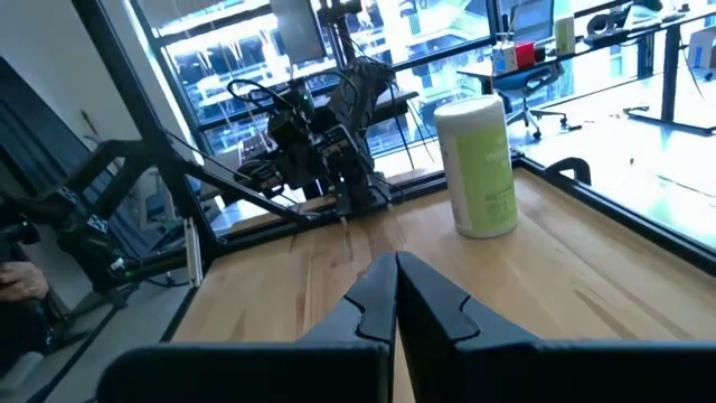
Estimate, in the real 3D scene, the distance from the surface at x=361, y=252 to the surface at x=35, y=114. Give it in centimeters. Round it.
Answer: 283cm
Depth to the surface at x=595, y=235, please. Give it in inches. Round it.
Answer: 21in
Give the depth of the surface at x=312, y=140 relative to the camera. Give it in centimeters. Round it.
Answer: 61cm
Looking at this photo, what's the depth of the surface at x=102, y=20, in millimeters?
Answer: 614mm
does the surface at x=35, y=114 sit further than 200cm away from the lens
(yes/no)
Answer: yes
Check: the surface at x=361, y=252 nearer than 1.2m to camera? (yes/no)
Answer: yes
